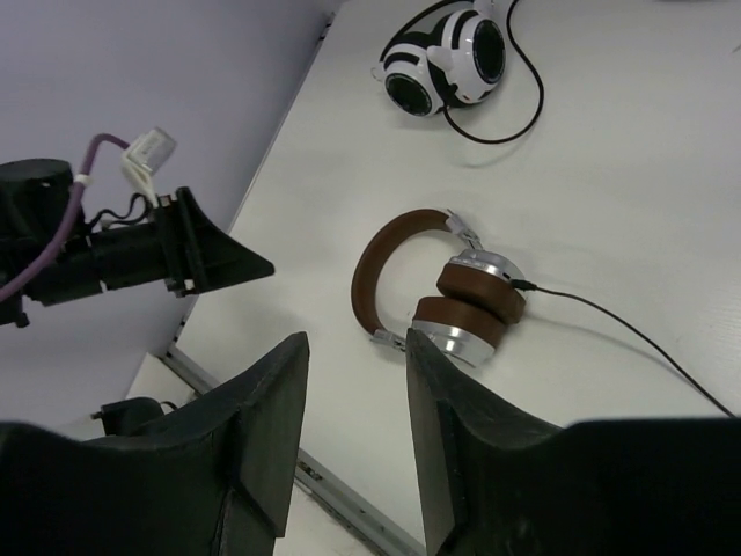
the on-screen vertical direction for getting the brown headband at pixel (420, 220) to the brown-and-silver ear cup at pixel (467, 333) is down
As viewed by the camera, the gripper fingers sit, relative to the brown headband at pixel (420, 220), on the left.
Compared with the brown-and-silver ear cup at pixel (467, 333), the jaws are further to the left in the image.
